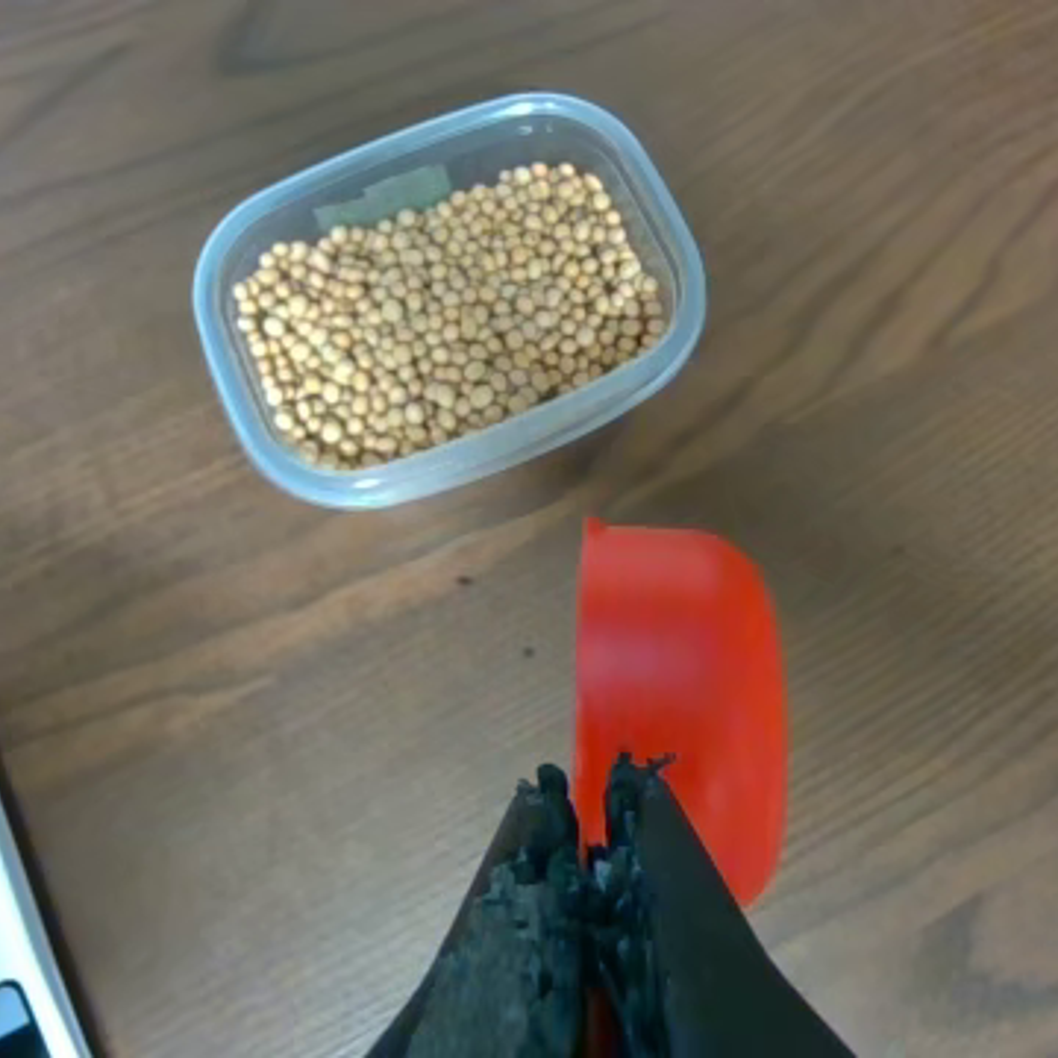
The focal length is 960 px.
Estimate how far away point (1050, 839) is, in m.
0.337
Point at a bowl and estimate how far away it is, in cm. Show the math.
Pixel: (539, 127)
Opposite edges: (221, 392), (676, 210)
Size in pixels = √((676 - 221)² + (392 - 210)²) = 490 px
Real size ≈ 15.9 cm
Depth = focal length × real size / size in pixels = 960 × 15.9 / 490 = 31.2 cm
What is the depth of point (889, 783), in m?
0.341
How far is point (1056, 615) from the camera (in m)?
0.358
